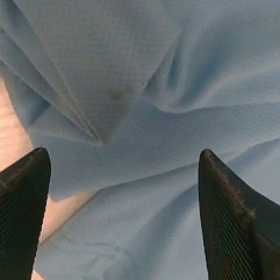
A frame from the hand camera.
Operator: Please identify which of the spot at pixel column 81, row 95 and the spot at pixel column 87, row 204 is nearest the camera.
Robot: The spot at pixel column 81, row 95 sits closer.
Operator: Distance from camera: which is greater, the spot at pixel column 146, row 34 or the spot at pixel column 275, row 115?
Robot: It's the spot at pixel column 275, row 115.
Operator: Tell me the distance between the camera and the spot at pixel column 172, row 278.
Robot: The camera is 9.5 inches from the spot at pixel column 172, row 278.
